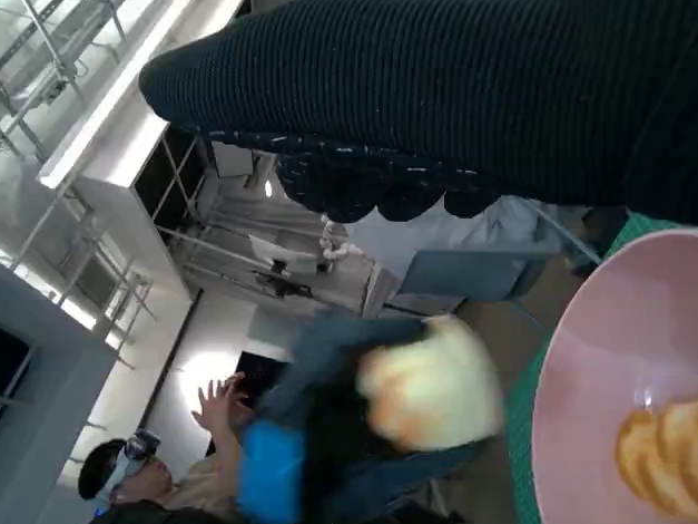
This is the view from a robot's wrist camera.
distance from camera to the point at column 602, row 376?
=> 12.0in
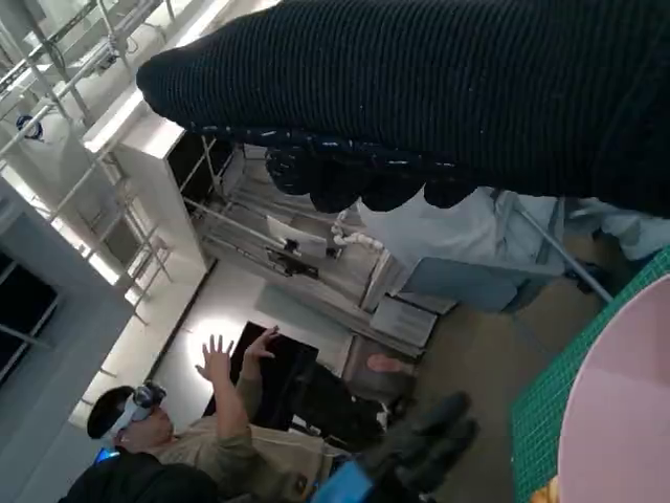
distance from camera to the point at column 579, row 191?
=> 3.3in
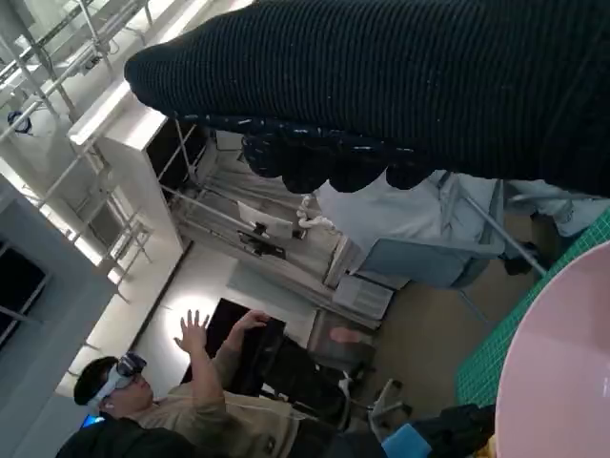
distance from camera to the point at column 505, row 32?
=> 2.7in
